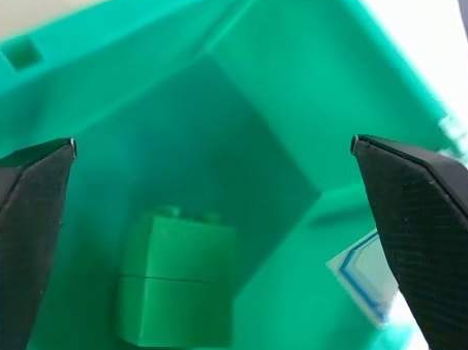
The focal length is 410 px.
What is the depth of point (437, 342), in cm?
6.9
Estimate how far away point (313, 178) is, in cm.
22.6
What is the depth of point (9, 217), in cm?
6.5
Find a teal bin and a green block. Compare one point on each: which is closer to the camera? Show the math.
Teal bin: pixel (215, 89), depth ≈ 21.7 cm
Green block: pixel (162, 313), depth ≈ 14.0 cm
Compare the depths: 14.0 < 21.7
Closer: green block
